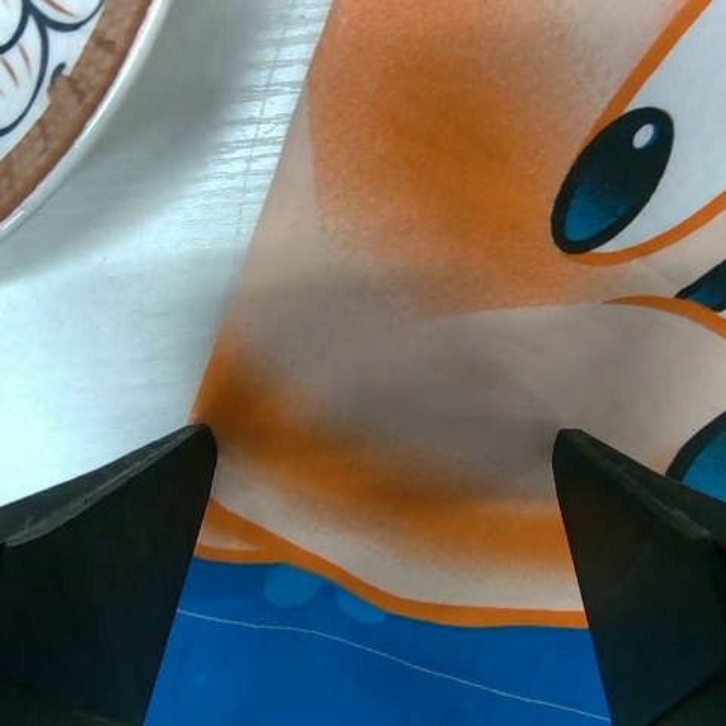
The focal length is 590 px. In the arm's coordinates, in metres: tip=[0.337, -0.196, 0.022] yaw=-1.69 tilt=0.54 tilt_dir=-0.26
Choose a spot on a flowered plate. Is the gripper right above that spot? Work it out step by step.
Flowered plate: pixel (26, 74)
Spot straight below the gripper: (384, 439)
Gap right in the image ≈ -0.062 m
Gap up in the image ≈ 0.080 m
Image right, in the arm's axes = (cos(yaw), sin(yaw)) = (cos(-1.69), sin(-1.69)) = (-0.119, -0.993)
Image up, in the arm's axes = (-sin(yaw), cos(yaw)) = (0.993, -0.119)
Move = gap right · image right + gap up · image up = -0.062 · (-0.119, -0.993) + 0.080 · (0.993, -0.119) = (0.087, 0.052) m
Goal = tip + move = (0.337, -0.196) + (0.087, 0.052) = (0.424, -0.144) m
Distance to move = √(0.087² + 0.052²) = 0.101 m
Lined up (within 0.02 m)? 0.101 ≥ 0.02, so no
